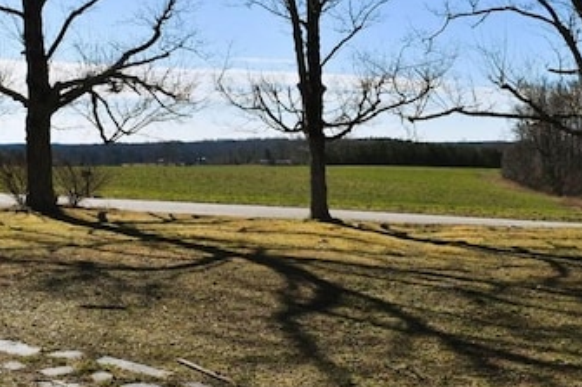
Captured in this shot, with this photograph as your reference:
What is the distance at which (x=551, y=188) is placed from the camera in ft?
172

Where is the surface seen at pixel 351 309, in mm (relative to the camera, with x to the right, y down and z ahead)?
(543, 1048, 7613)

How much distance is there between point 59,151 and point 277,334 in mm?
17534

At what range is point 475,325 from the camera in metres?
7.00

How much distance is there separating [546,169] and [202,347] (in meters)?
50.8

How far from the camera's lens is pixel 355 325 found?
6939 mm

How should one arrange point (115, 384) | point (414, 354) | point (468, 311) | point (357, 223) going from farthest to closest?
point (357, 223) > point (468, 311) > point (414, 354) > point (115, 384)

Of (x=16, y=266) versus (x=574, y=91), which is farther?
(x=574, y=91)

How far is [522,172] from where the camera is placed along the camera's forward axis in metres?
57.1

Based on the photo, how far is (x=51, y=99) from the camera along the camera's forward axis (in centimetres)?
1728

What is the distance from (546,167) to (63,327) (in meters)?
50.6

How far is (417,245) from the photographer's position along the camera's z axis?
43.9 ft

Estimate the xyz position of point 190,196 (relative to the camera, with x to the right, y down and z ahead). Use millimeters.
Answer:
(-3640, 124, 29673)

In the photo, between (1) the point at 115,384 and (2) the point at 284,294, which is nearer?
(1) the point at 115,384

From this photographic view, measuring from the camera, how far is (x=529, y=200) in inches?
1684

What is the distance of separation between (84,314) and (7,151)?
14.4m

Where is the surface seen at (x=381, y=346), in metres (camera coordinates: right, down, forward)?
(0.66, 1.12, 6.22)

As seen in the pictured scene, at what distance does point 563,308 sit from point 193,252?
17.9 ft

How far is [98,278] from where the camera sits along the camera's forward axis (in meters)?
9.17

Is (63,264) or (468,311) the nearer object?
(468,311)

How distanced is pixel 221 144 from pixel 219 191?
27.4 meters

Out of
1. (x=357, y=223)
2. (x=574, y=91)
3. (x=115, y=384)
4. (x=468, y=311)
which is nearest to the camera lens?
(x=115, y=384)

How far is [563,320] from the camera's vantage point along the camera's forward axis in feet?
23.7
